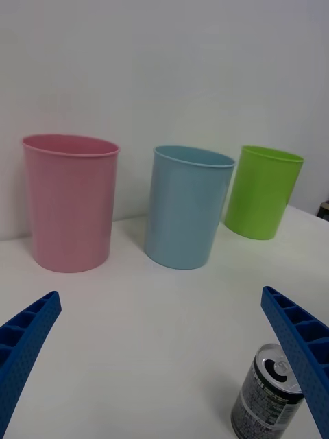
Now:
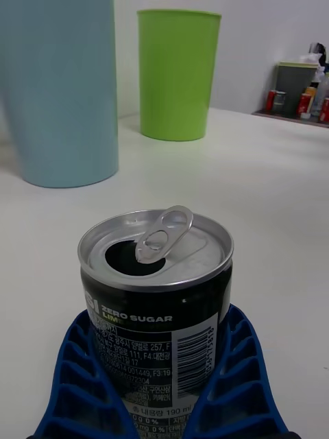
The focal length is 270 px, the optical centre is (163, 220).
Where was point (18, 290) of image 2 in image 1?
[156, 339]
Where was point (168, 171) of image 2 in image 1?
[244, 268]
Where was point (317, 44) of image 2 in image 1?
out of view
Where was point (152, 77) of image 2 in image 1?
[243, 192]
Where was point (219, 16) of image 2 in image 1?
[302, 162]
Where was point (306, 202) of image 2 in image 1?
out of view
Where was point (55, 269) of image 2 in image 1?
[174, 331]
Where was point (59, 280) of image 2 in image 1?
[178, 339]
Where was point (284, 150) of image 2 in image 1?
out of view
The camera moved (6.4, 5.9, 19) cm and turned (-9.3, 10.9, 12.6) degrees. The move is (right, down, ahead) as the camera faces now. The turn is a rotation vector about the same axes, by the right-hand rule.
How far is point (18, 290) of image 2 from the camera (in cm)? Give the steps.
In image 1: (156, 339)
Lens distortion: small
With the camera's turn undone = (156, 339) rotated by (9.3, -10.9, -12.6) degrees = (127, 295)
Shift in x = 127 - 18 = 109 px
Pixels from centre = 127 - 163 = -36 px
Depth = (focal length × move right - pixels from centre × move ahead) / shift = (270 × 6.4 - (-36) × 19) / 109 = (1728 - (-684)) / 109 = 2412 / 109 = 22.1 cm
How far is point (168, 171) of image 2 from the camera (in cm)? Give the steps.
In image 1: (244, 268)
Lens distortion: small
With the camera's turn undone = (244, 268) rotated by (9.3, -10.9, -12.6) degrees = (193, 211)
Shift in y = 211 - 171 = 40 px
Pixels from centre = 211 - 220 = -9 px
Depth = (focal length × move down - pixels from centre × move ahead) / shift = (270 × 5.9 - (-9) × 19) / 40 = (1593 - (-171)) / 40 = 1764 / 40 = 44.1 cm
